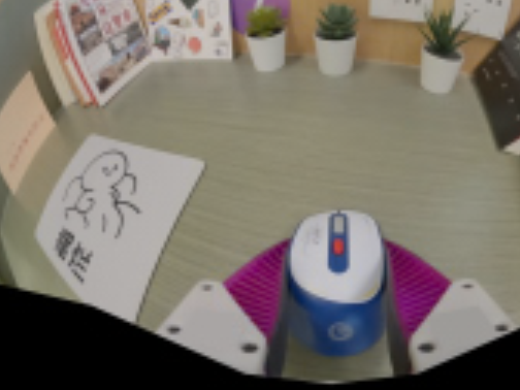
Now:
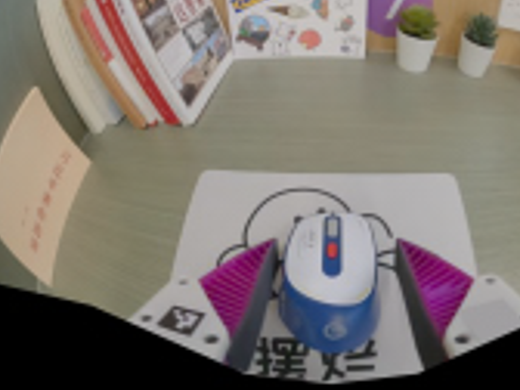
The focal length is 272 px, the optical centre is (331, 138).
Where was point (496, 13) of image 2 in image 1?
[367, 3]
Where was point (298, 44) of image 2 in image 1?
[188, 49]
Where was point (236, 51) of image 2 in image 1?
[153, 54]
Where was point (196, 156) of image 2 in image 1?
[94, 126]
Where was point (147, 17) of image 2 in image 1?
[81, 33]
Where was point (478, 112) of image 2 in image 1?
[293, 111]
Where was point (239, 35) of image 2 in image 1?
[154, 42]
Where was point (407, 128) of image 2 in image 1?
[206, 119]
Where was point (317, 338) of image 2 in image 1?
moved
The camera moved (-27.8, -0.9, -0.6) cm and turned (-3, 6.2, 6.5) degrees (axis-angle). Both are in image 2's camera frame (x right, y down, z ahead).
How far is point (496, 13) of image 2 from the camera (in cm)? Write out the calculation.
In image 1: (367, 3)
Lens distortion: too large to triangulate
Depth by eye ≈ 34.7 cm
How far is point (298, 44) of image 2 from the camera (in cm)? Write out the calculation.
In image 1: (188, 49)
Lens distortion: too large to triangulate
Depth by eye ≈ 39.7 cm
